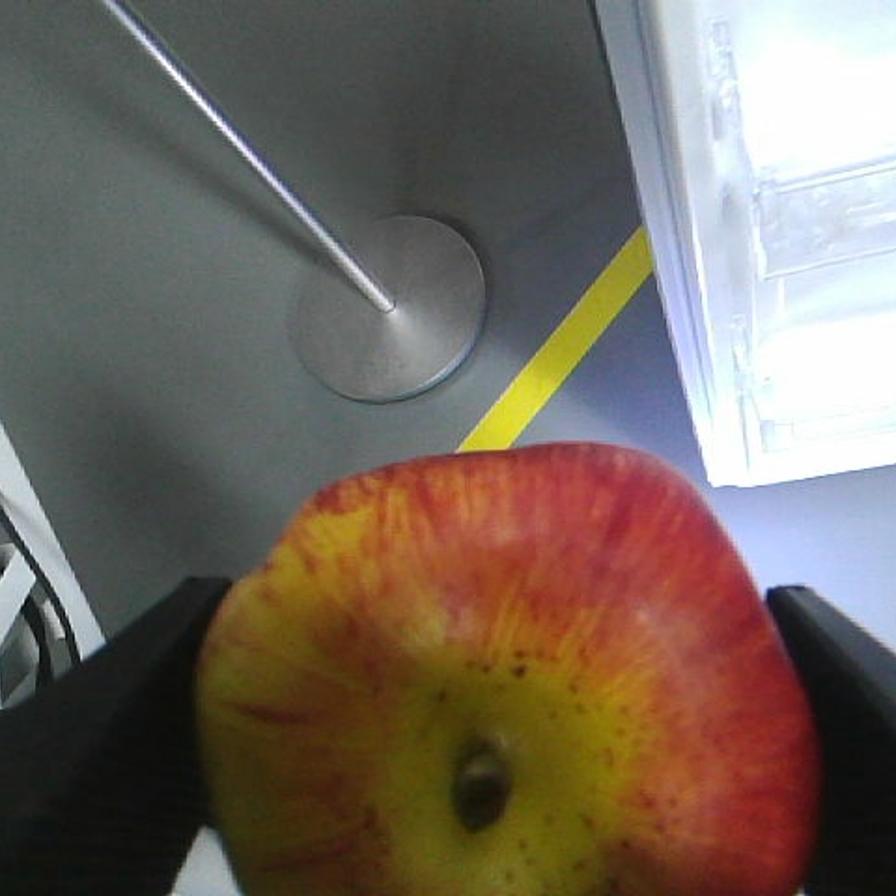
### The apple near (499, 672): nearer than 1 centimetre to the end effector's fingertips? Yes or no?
no

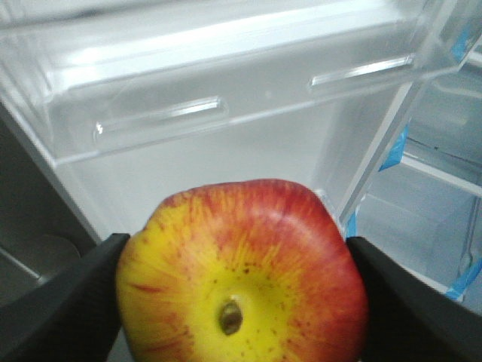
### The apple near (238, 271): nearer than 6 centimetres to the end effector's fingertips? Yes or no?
yes

